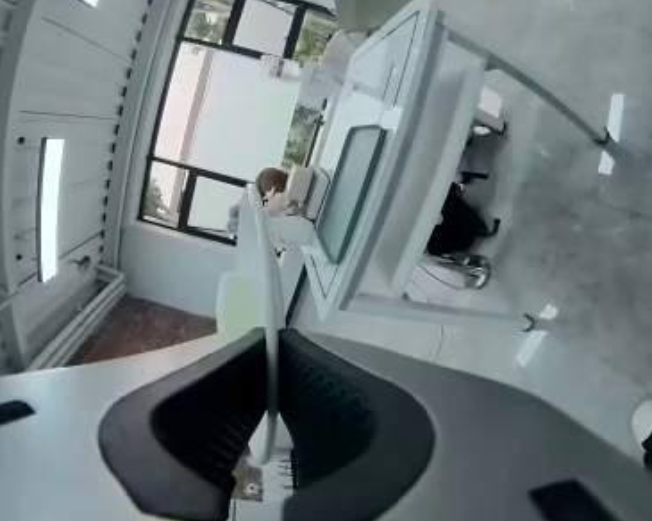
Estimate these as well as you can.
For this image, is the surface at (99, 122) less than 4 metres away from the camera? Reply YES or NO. YES
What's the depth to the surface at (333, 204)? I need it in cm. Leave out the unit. 78.8
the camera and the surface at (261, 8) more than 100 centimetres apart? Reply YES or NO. YES
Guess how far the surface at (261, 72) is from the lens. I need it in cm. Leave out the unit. 240.9
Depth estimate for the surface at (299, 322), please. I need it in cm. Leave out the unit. 364.9
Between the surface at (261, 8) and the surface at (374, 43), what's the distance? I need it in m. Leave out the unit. 3.240
